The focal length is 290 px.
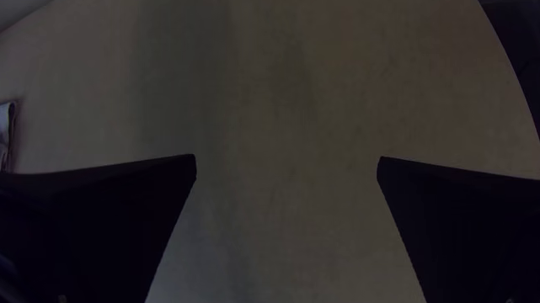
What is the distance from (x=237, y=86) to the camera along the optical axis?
25.9 centimetres

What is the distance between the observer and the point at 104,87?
27.9 centimetres

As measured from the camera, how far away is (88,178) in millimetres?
61

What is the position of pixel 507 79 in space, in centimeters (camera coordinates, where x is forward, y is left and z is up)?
(22.0, -24.7, 6.0)

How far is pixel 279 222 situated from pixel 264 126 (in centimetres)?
8.3

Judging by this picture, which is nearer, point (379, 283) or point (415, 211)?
point (415, 211)

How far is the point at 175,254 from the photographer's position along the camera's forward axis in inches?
9.39

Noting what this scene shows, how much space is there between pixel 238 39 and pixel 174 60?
6.9 cm

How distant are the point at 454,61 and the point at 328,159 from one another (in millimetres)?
160

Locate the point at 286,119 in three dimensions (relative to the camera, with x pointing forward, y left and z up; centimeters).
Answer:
(24.7, -1.4, 2.7)

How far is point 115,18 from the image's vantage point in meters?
0.297

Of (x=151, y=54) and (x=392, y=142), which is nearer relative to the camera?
(x=392, y=142)

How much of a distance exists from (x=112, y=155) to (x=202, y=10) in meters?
0.181

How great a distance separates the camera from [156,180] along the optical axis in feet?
0.276

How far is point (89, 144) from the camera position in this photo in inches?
10.60

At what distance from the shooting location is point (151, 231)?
81 mm

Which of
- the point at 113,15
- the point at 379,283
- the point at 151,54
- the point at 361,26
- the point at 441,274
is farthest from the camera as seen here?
the point at 113,15

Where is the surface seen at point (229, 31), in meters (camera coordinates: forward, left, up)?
(0.270, 0.042, 0.119)

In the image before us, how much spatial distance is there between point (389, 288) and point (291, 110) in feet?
0.585

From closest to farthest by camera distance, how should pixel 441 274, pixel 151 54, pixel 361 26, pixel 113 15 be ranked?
pixel 441 274
pixel 361 26
pixel 151 54
pixel 113 15

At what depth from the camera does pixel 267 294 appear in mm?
224

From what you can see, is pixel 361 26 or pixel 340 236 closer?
pixel 340 236

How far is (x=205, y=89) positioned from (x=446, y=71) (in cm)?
23.4
